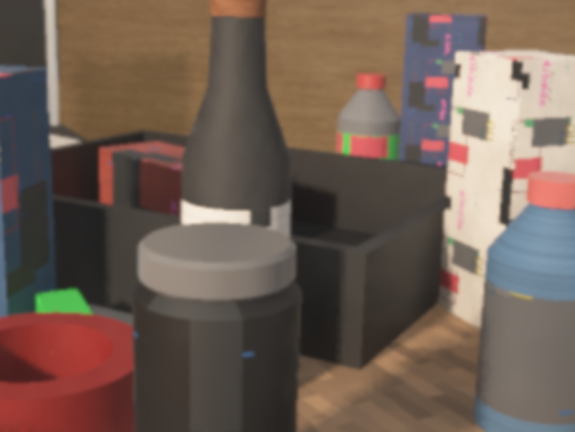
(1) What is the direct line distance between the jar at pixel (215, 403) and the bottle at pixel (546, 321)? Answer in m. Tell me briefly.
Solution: Around 0.198 m.
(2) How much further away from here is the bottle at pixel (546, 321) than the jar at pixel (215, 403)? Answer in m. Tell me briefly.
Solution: That's about 0.122 m.
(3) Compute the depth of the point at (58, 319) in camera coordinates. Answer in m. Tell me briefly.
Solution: It's 0.493 m away.
